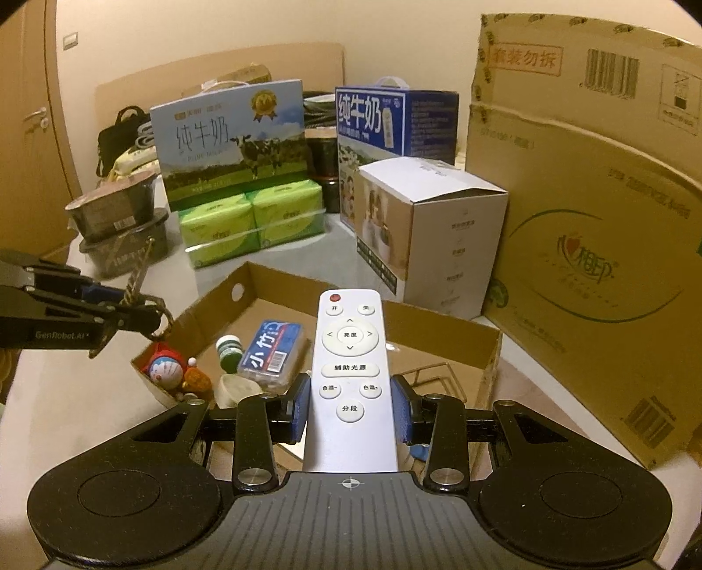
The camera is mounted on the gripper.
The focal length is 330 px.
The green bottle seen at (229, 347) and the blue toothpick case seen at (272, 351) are 5.3 centimetres apart.
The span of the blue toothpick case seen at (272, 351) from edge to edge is 5.7 centimetres.
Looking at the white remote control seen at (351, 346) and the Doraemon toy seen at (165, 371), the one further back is the Doraemon toy.
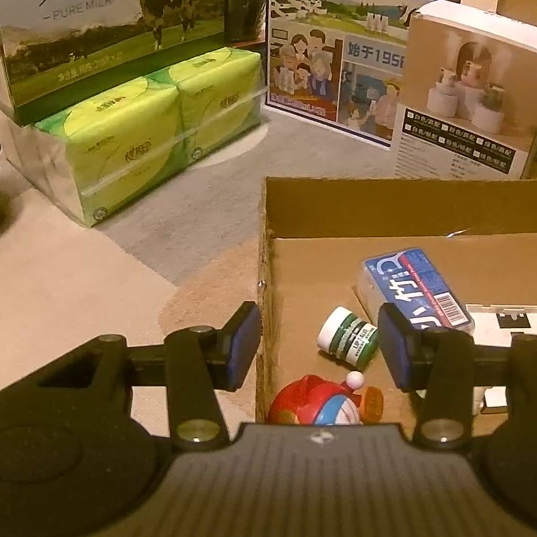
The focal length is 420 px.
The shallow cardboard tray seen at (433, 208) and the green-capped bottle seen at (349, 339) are 14.9 centimetres apart.
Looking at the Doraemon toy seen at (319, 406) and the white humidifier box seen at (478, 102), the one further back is the white humidifier box.
